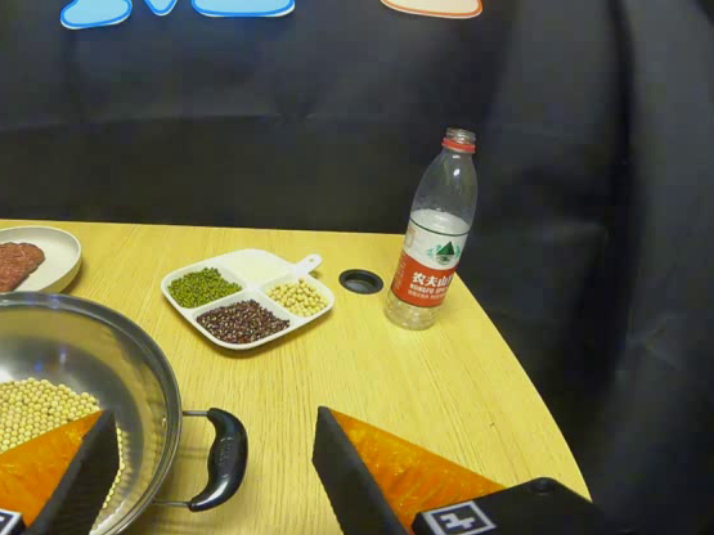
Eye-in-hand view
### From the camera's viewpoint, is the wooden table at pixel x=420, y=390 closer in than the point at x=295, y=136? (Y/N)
Y

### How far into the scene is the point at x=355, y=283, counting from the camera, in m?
0.531

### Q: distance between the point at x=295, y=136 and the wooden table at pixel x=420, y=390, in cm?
45.6

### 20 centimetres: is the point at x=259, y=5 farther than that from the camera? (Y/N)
Y

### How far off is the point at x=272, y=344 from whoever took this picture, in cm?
40.1

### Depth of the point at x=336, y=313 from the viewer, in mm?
466

